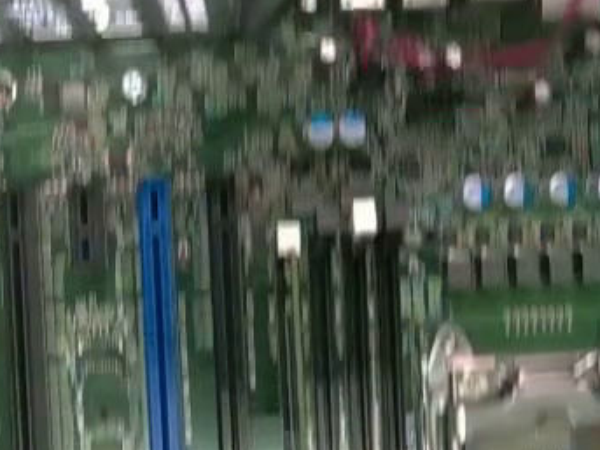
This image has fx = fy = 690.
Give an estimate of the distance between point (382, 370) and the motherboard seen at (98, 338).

about 8.7 cm

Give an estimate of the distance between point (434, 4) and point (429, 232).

about 6.7 cm

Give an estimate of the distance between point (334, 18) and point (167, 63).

about 5.3 cm

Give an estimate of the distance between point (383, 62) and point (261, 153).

about 4.6 cm

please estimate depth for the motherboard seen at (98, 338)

about 20.5 cm

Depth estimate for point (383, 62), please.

about 21.3 cm

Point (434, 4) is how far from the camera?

about 20.2 cm

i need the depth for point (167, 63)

about 21.0 cm

